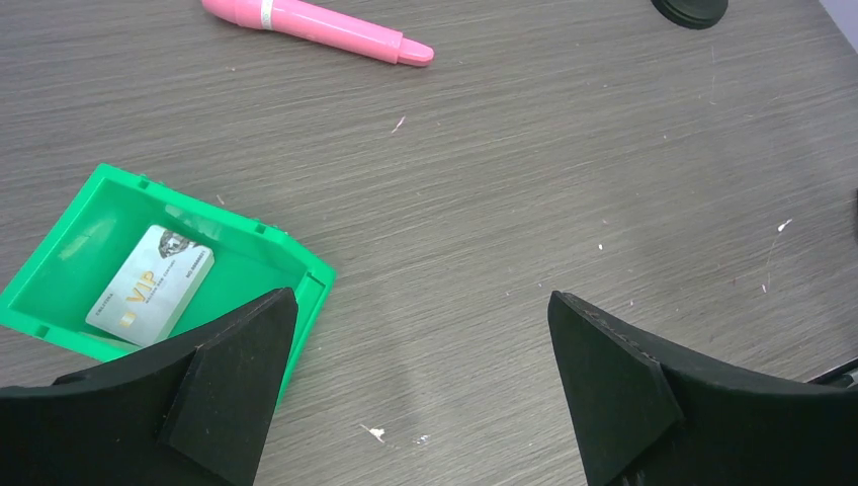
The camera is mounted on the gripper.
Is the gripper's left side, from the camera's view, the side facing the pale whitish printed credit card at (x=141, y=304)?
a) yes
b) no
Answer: a)
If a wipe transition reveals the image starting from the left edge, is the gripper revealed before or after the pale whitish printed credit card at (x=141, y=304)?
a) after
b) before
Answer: a)
